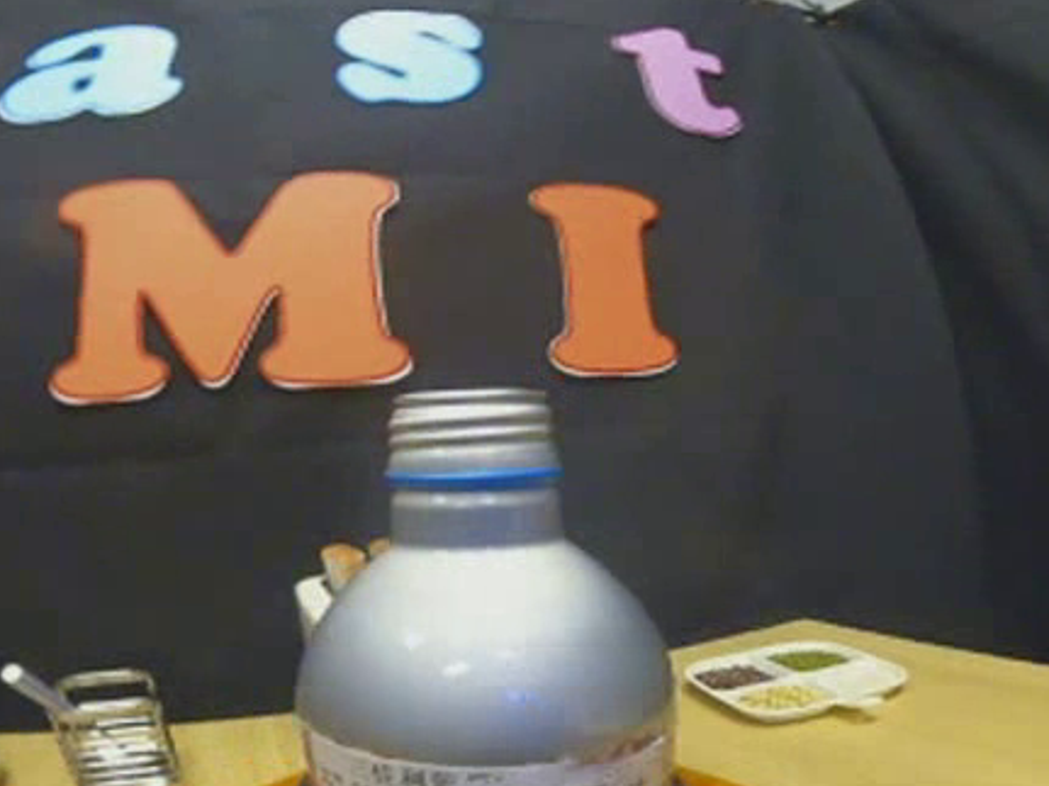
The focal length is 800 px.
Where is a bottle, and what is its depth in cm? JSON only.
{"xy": [485, 682], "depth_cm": 10.6}
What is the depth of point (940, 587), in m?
0.94
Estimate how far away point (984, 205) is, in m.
0.78
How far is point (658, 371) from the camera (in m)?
0.89
